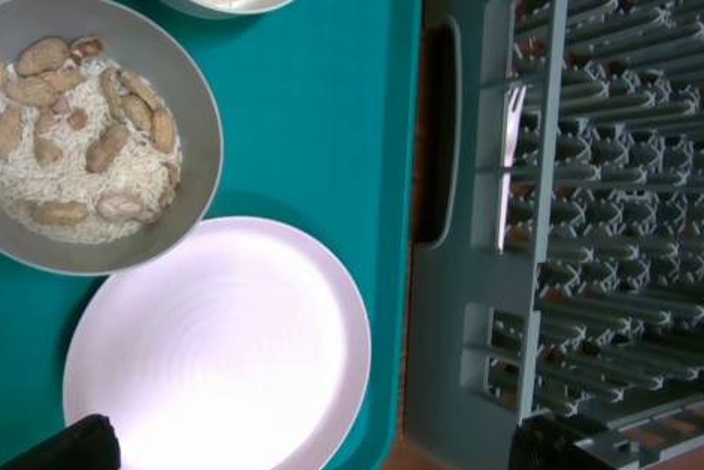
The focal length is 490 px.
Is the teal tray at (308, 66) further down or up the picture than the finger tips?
The teal tray at (308, 66) is further up in the picture.

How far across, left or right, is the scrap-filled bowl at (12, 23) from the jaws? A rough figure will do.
My estimate is 5 in to the left.

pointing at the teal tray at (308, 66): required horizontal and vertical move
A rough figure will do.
Go 0 in to the left and 2 in up.

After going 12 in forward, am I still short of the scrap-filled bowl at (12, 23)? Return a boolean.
False

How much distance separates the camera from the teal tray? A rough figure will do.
Estimated at 12 in.

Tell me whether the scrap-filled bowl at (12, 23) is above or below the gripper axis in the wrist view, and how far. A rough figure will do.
Approximately 3 in up.

